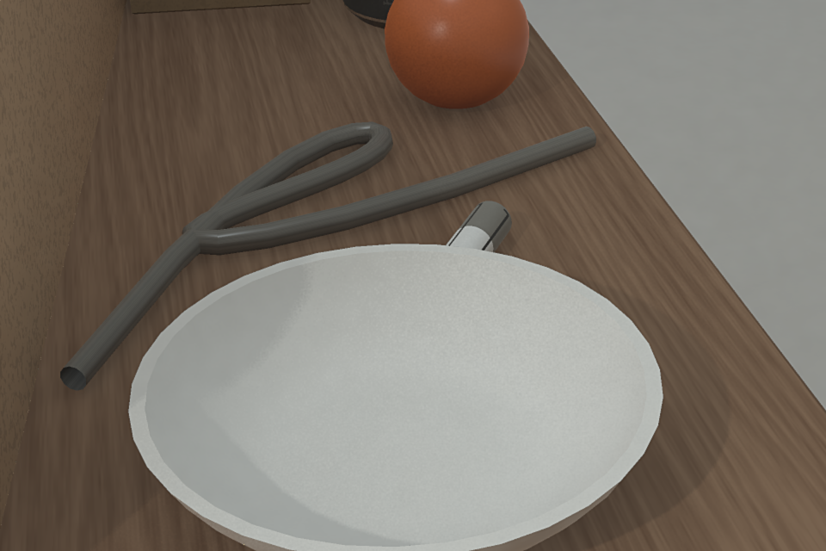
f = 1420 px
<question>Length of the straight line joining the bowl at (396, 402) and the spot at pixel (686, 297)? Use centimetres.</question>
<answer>8.1 cm</answer>
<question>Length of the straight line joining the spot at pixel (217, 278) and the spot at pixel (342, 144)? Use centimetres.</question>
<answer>7.3 cm</answer>
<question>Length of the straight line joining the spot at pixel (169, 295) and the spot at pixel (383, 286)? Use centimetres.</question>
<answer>6.1 cm</answer>
